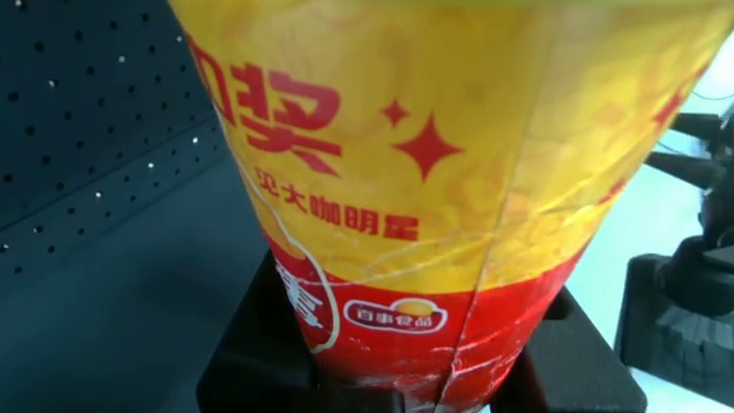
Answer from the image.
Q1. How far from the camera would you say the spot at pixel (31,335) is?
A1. about 11.1 inches

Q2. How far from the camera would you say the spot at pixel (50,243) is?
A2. about 12.2 inches

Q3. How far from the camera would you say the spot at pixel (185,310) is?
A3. about 12.6 inches

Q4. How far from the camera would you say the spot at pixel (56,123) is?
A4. about 10.9 inches

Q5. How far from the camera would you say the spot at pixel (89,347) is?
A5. about 11.3 inches

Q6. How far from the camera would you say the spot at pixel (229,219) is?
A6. about 15.5 inches

